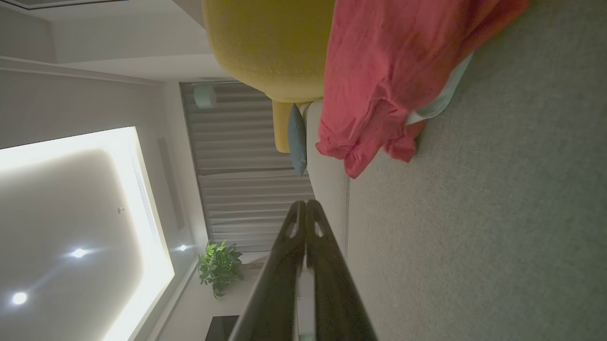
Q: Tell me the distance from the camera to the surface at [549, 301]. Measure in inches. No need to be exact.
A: 4 inches from the camera.
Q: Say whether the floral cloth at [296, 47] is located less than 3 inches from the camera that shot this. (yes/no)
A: No floral cloth in view, so I can't say.
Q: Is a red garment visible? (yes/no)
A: Yes.
